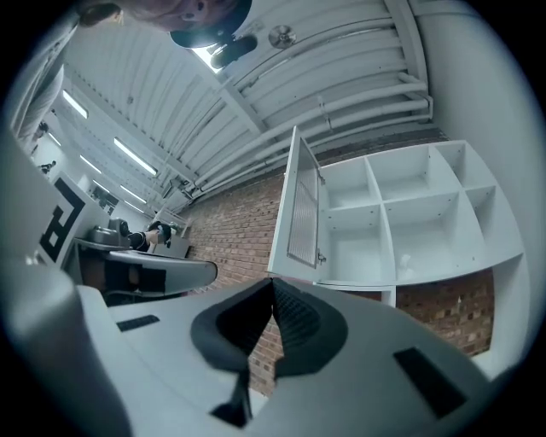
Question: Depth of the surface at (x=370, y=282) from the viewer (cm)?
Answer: 33.5

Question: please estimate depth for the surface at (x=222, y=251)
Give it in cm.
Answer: 136.9

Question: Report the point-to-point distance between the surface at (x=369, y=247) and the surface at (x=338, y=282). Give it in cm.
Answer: 32.8

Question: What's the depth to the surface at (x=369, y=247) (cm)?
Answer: 56.8

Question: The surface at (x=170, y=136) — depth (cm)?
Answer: 165.1

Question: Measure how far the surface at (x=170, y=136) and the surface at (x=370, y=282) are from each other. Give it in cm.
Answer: 293.1

